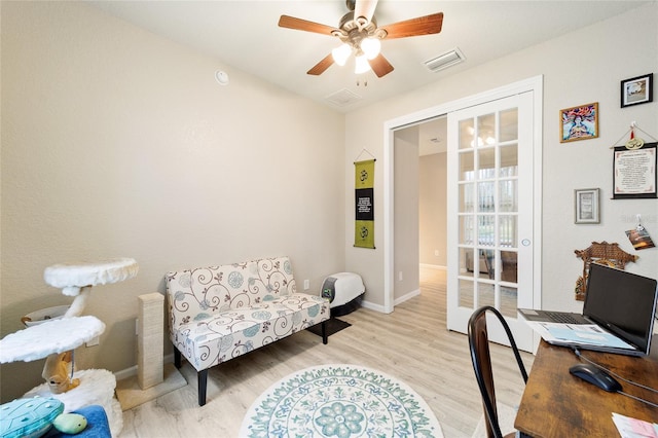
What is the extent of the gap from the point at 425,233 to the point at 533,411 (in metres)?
5.97

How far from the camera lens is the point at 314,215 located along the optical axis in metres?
3.46

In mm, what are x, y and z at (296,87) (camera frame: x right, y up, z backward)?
(-380, 1539, -3070)

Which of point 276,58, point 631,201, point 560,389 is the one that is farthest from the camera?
point 276,58

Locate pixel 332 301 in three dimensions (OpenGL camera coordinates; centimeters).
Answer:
(4, -102, -321)

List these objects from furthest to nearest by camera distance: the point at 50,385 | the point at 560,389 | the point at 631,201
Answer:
1. the point at 631,201
2. the point at 50,385
3. the point at 560,389

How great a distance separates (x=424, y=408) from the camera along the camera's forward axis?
169cm

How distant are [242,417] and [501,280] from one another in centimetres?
248

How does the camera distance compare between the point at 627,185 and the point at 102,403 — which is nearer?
the point at 102,403

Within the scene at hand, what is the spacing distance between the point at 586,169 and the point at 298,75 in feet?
8.98

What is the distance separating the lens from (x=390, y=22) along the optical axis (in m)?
2.05

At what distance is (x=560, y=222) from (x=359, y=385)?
2128 mm

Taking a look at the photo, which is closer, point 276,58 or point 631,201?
point 631,201

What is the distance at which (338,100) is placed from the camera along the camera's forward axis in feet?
11.1

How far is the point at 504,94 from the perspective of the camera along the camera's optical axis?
2.47 meters

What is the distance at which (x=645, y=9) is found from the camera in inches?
72.9

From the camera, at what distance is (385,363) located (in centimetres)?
223

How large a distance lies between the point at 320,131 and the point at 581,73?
2576 mm

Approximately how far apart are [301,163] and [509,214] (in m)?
2.30

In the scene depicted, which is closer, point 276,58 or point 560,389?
point 560,389

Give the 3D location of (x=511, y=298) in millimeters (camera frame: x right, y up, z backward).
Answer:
(1740, -760, -2494)

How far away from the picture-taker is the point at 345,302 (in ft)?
10.9

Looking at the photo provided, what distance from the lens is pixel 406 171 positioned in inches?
152
